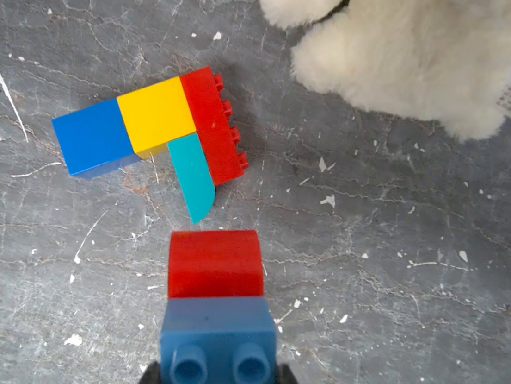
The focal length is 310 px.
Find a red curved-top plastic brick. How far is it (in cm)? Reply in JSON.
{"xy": [213, 259], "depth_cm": 9.7}
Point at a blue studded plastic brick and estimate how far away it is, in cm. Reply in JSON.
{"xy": [219, 334], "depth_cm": 7.8}
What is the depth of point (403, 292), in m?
0.23
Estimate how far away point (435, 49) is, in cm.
14.3
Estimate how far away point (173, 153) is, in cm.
18.0
